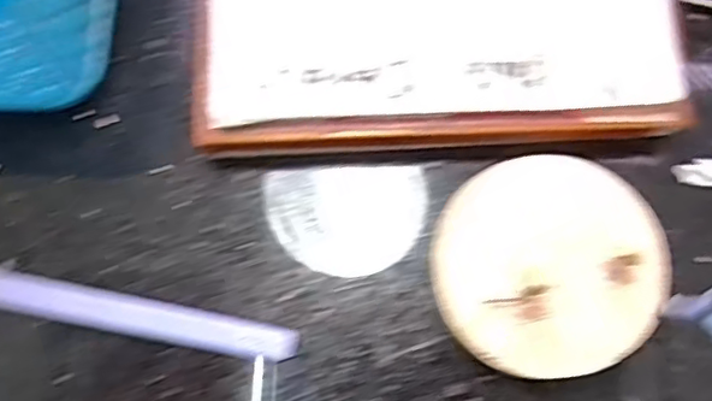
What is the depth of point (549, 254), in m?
0.210
